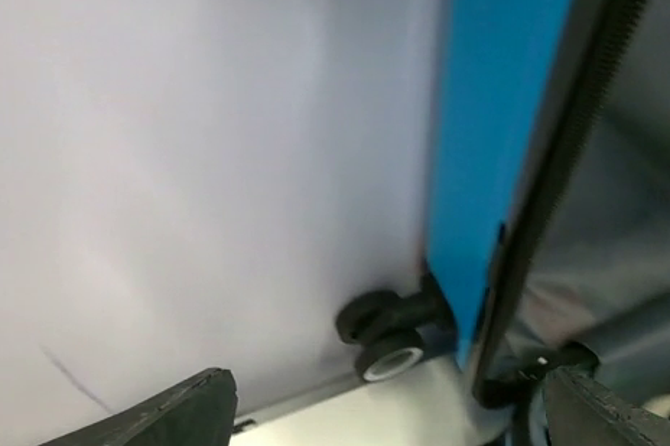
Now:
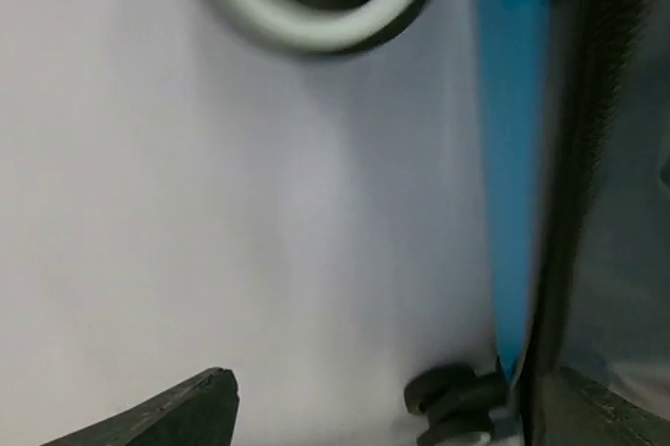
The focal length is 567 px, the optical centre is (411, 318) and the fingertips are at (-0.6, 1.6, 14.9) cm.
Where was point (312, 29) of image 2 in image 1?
out of view
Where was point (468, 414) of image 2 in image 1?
[401, 333]
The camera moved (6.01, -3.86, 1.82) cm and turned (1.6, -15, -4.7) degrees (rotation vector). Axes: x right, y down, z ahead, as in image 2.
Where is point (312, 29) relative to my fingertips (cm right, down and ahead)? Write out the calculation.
Same point in image 1: out of view, so can't triangulate
Depth ≈ 13.3 cm
Right of the camera = (x - centre x) × depth / focal length = (312 - 411) × 13.3 / 567 = -2.3 cm
Down from the camera = (y - centre y) × depth / focal length = (29 - 318) × 13.3 / 567 = -6.8 cm
Offset = (right, down, depth) - fingertips = (-2.3, -6.8, 13.3) - (-0.6, 1.6, 14.9) = (-1.7, -8.4, -1.6) cm
Between the fingers? no
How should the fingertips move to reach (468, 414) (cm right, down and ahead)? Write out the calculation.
Same point in image 1: (401, 333)
Lens distortion: small
With the camera's turn undone = (401, 333) rotated by (-1.6, 15, 4.7) degrees = (550, 355)
Shift in x = 550 - 468 = 82 px
Pixels from centre = 550 - 411 = 139 px
Depth = (focal length × move right - pixels from centre × move ahead) / shift = (567 × 6.01 - 139 × 1.82) / 82 = (3407.67 - 252.98) / 82 = 3154.69 / 82 = 38.5 cm
Right of the camera = (x - centre x) × depth / focal length = (468 - 411) × 38.5 / 567 = 3.9 cm
Down from the camera = (y - centre y) × depth / focal length = (414 - 318) × 38.5 / 567 = 6.5 cm
Offset = (right, down, depth) - fingertips = (3.9, 6.5, 38.5) - (-0.6, 1.6, 14.9) = (4.5, 4.9, 23.6) cm
Between the fingers? no
